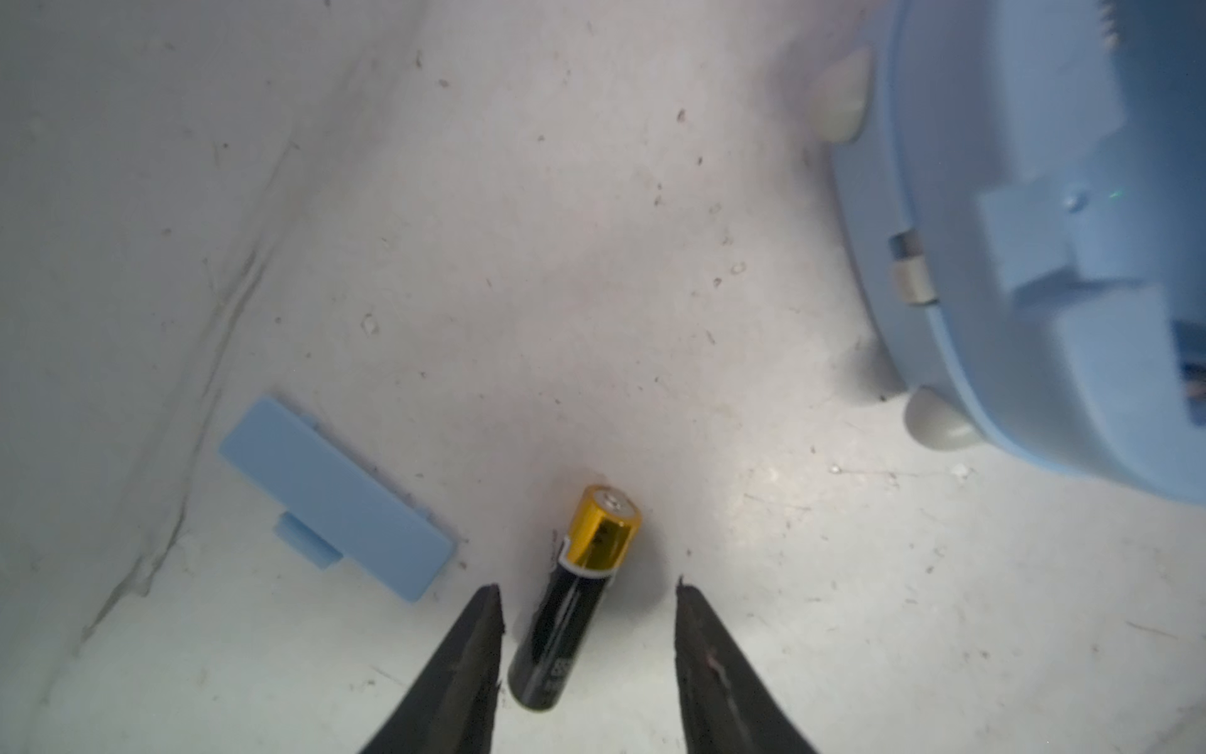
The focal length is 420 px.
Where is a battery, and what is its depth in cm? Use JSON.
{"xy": [605, 524], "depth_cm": 9.0}
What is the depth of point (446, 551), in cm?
10.4
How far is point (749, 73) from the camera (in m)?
0.084
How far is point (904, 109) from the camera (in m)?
0.064
